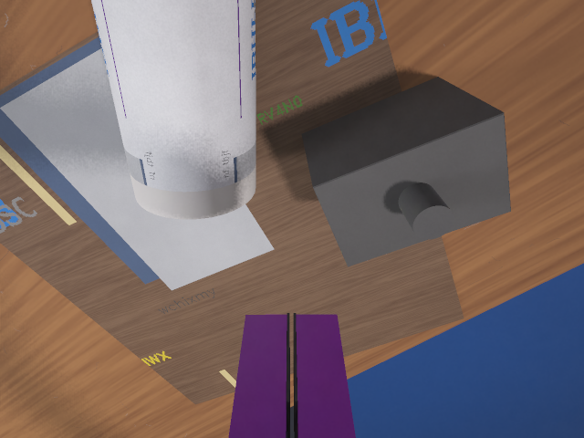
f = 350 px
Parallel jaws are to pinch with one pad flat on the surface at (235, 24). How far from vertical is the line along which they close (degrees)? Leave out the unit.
53
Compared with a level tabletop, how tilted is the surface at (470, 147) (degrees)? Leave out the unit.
0
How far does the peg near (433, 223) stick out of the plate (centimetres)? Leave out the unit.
2.0
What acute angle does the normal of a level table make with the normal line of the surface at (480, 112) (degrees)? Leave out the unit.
90
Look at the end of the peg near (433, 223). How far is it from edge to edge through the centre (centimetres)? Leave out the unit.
1.7
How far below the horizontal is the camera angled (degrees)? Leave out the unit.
56
